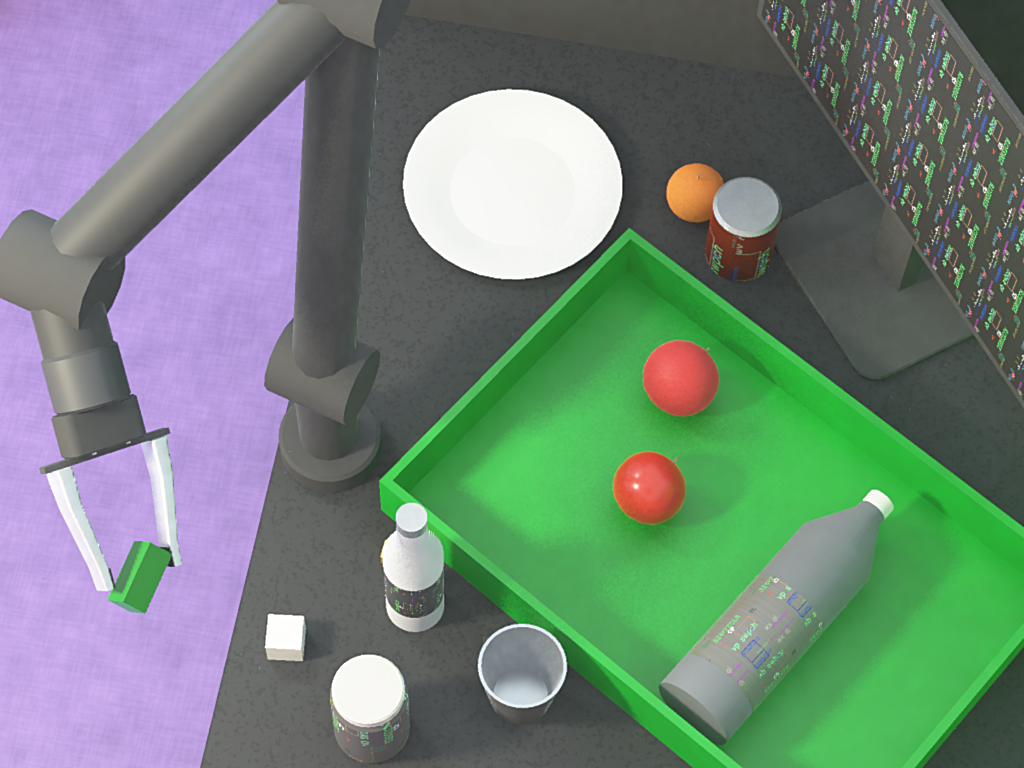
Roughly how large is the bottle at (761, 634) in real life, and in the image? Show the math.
True size ≈ 31.6 cm
Edges: (686, 721), (884, 496)
Size in pixels = sqrt((884 - 686)^2 + (721 - 496)^2) = 300 px
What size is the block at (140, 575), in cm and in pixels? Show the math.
True size ≈ 6.2 cm
Edges: (125, 609), (154, 544)
Size in pixels = sqrt((154 - 125)^2 + (609 - 544)^2) = 71 px
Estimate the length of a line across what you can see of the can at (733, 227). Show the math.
True size ≈ 7.2 cm
Edges: (710, 223), (775, 236)
Size in pixels = sqrt((775 - 710)^2 + (236 - 223)^2) = 66 px
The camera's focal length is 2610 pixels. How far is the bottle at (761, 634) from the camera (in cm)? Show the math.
Depth = focal length * true size / size in pixels = 2610 * 31.6 / 300 = 274.9 cm
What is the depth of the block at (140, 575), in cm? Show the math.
Depth = focal length * true size / size in pixels = 2610 * 6.2 / 71 = 227.9 cm
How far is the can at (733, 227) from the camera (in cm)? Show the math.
Depth = focal length * true size / size in pixels = 2610 * 7.2 / 66 = 284.7 cm
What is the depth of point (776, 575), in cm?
263.5
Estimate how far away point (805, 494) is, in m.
2.763
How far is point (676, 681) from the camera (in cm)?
258.6
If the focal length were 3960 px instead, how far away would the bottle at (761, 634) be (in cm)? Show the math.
Depth = focal length * true size / size in pixels = 3960 * 31.6 / 300 = 417.1 cm
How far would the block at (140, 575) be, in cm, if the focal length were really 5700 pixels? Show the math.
Depth = focal length * true size / size in pixels = 5700 * 6.2 / 71 = 497.7 cm
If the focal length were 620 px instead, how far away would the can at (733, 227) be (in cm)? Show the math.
Depth = focal length * true size / size in pixels = 620 * 7.2 / 66 = 67.6 cm
